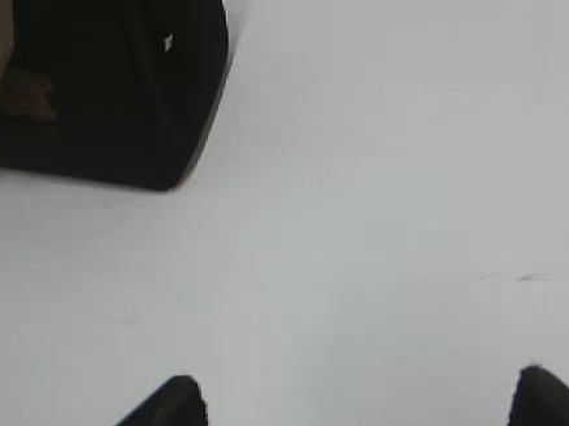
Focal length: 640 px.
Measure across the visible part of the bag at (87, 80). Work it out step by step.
Actual size ≈ 13.6 cm
Edge pixels: (6, 68), (218, 100)
Size in the image = √((218 - 6)² + (100 - 68)²) = 214 px
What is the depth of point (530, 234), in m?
0.422
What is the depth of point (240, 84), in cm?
48.0
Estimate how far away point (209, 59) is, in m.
0.447
